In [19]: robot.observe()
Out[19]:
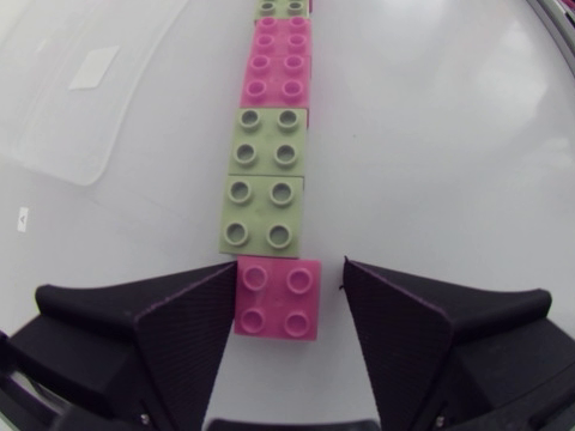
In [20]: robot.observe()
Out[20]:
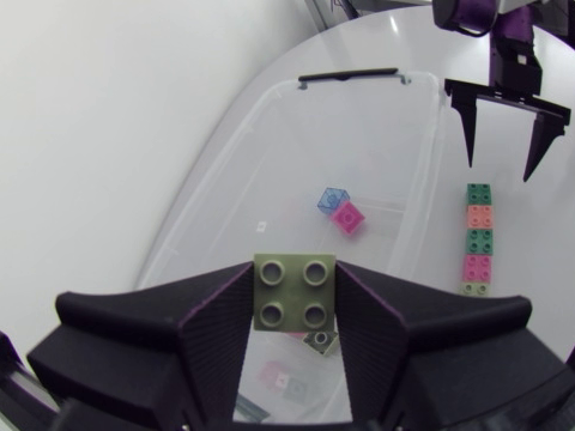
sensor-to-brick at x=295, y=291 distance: 0.101 m
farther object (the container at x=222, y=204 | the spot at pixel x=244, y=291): The container at x=222, y=204
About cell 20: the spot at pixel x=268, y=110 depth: 0.279 m
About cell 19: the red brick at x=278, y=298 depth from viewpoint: 0.097 m
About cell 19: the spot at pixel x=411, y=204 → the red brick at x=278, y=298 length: 0.076 m
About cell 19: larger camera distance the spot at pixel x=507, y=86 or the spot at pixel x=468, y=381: The spot at pixel x=507, y=86
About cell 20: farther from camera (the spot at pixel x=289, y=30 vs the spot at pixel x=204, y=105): The spot at pixel x=289, y=30
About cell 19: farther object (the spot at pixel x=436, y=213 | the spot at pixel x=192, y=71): The spot at pixel x=192, y=71
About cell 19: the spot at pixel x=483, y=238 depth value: 0.115 m
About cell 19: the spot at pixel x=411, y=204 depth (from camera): 0.121 m
